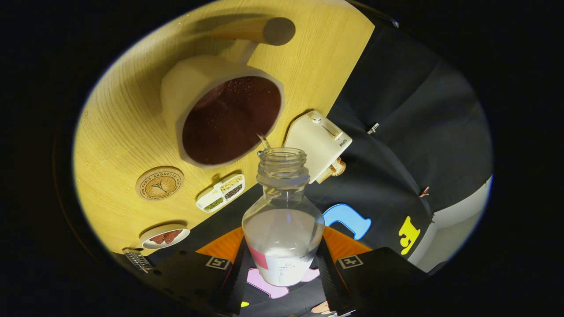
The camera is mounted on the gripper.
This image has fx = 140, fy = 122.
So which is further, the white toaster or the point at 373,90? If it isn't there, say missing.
point at 373,90
